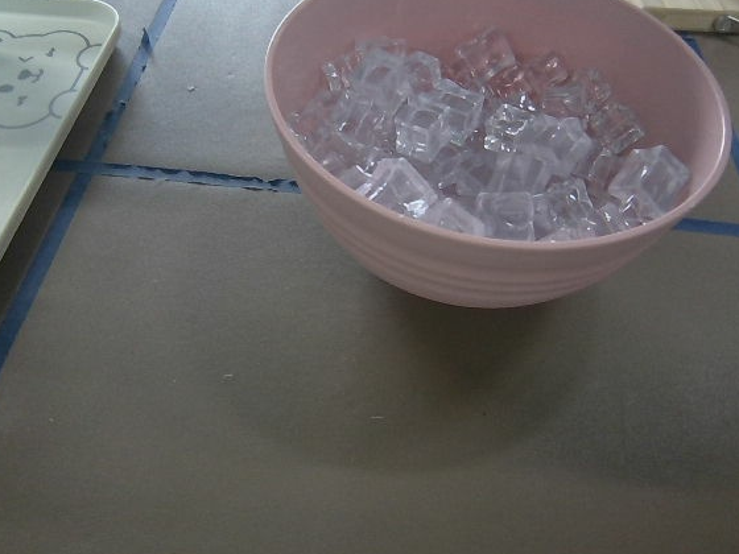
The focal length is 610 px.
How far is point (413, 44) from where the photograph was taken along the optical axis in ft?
1.115

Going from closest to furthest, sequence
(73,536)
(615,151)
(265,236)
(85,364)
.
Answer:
(73,536) → (85,364) → (615,151) → (265,236)

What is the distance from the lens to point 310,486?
0.827 feet

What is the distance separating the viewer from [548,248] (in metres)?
0.214

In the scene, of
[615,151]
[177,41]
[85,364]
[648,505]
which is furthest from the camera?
[177,41]

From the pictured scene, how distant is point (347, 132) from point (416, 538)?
0.181m

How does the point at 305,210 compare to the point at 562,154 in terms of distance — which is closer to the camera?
the point at 562,154

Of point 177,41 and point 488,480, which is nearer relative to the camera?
point 488,480

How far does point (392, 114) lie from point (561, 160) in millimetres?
84

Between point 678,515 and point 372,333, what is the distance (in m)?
0.153

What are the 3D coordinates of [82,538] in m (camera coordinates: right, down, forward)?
(-0.111, 0.101, 0.234)

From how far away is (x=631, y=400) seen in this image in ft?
0.935

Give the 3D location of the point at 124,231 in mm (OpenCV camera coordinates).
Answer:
(-131, -24, 328)

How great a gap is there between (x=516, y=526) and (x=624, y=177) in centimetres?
16.0

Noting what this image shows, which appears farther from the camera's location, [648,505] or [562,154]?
[562,154]

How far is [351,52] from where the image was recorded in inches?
12.53

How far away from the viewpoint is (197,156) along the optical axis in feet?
1.200

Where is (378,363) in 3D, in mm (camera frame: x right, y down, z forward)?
(4, 41, 289)

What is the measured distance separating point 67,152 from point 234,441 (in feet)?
0.692

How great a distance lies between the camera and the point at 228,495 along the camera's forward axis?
247mm

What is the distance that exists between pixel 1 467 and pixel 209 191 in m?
0.172

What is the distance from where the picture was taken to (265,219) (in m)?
0.339

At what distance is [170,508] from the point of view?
243 mm
